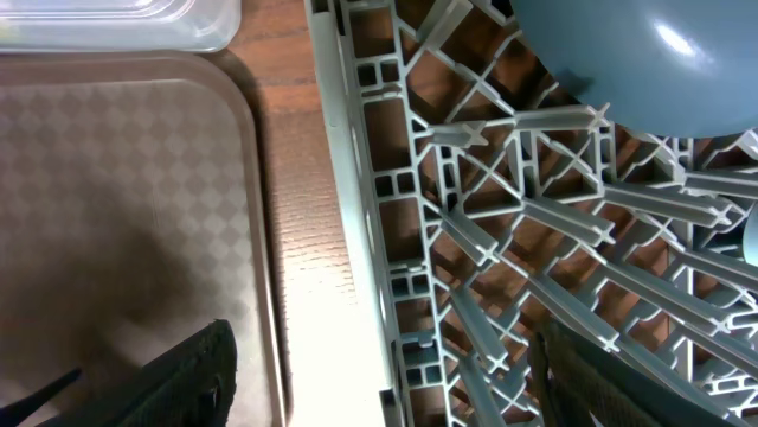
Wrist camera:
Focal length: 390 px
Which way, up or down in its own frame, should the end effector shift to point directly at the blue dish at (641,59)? The gripper should go up.
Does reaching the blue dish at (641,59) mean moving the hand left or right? Confirmed: right.
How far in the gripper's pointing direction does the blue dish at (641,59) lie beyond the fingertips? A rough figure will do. 9cm more.
